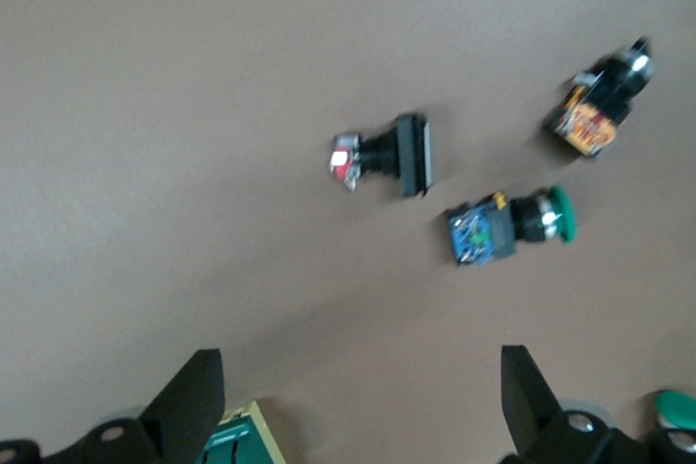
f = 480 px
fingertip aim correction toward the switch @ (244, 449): left: 3.4 inches and down: 5.3 inches
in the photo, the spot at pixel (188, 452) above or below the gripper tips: below
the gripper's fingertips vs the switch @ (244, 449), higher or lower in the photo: higher
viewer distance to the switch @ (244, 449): 12.3 inches
